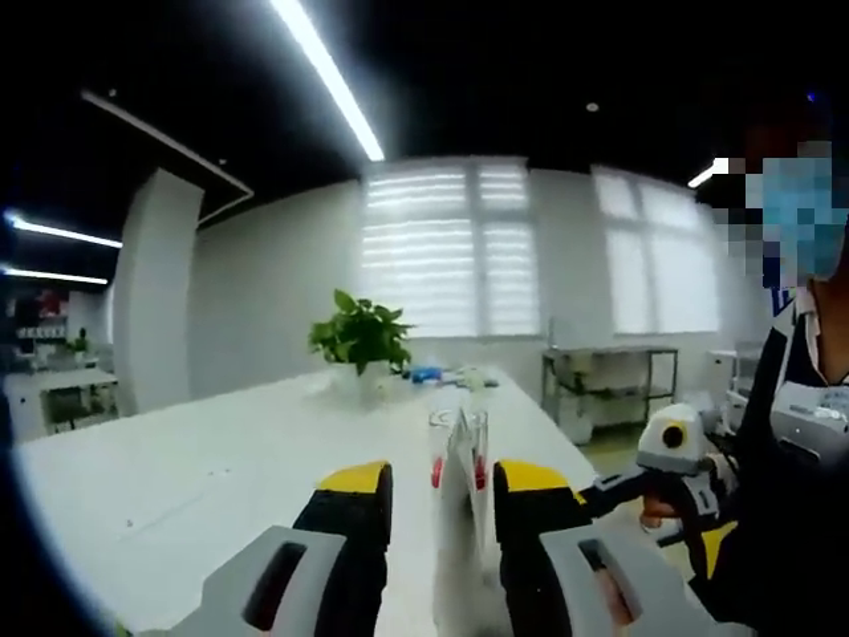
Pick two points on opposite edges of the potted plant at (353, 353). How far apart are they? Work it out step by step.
True size ≈ 31.8 cm
Endpoints: (336, 380), (384, 306)
Apparent size = sqrt((384 - 336)^2 + (380 - 306)^2) = 88 px
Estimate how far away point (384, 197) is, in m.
2.445
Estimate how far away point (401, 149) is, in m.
2.403
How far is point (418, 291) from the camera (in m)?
2.420
